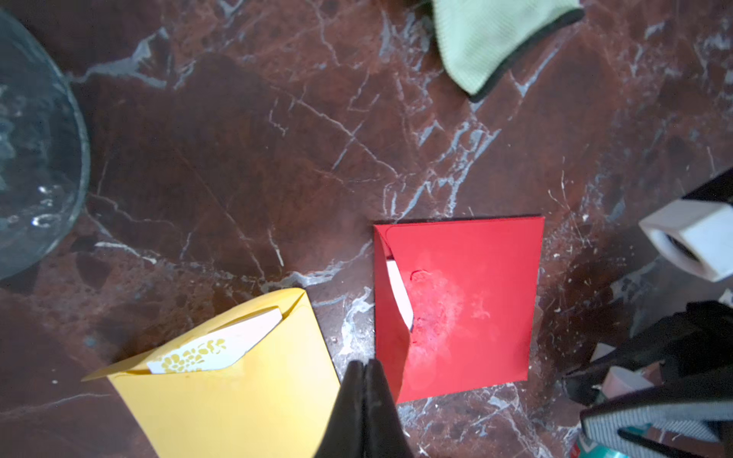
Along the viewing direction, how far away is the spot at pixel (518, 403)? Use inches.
approximately 7.4 inches
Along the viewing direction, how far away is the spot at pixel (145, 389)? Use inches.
approximately 5.4 inches
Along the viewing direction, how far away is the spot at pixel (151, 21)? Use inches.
approximately 4.5 inches
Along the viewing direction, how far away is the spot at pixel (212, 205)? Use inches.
approximately 5.2 inches
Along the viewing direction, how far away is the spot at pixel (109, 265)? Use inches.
approximately 5.1 inches
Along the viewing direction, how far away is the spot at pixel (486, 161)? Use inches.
approximately 6.0 inches
